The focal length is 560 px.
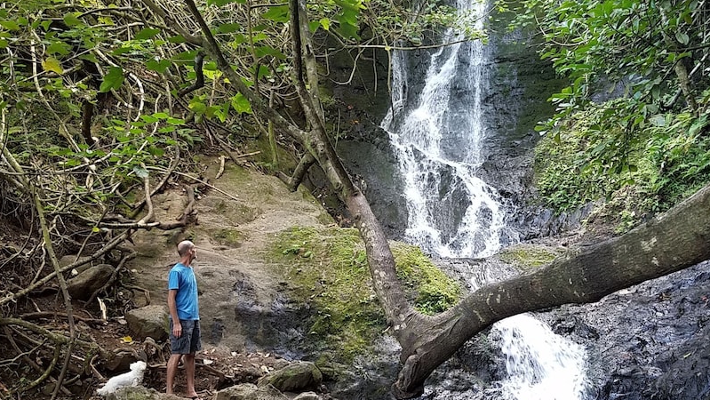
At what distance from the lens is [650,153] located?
9555 mm

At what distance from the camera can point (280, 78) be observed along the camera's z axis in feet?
30.2

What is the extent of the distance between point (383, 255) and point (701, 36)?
3954 millimetres

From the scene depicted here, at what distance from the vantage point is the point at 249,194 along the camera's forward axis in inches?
392

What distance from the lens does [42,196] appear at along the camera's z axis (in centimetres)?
556

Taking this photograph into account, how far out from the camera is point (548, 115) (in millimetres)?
14654

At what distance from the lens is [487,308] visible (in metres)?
3.16

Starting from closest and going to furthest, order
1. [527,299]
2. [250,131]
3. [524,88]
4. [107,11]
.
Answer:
[527,299] < [107,11] < [250,131] < [524,88]

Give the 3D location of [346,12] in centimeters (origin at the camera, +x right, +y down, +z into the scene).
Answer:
(-4, -82, 248)

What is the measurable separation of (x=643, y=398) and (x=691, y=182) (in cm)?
428

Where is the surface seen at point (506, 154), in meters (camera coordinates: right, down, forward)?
(3.98, -1.20, 14.54)

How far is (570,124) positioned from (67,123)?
424 inches

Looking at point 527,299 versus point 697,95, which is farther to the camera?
point 697,95

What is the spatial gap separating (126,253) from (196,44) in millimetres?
5133

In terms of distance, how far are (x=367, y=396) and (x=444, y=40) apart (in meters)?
13.2

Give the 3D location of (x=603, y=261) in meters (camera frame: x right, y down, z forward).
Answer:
(1.18, 0.29, 2.59)

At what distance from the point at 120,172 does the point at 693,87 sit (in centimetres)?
634

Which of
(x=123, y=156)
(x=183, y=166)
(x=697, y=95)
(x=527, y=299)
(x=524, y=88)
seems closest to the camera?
(x=527, y=299)

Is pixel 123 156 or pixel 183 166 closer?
pixel 123 156

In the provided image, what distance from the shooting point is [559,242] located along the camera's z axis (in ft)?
34.2

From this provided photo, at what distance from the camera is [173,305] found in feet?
17.6

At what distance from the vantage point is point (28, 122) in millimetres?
6252
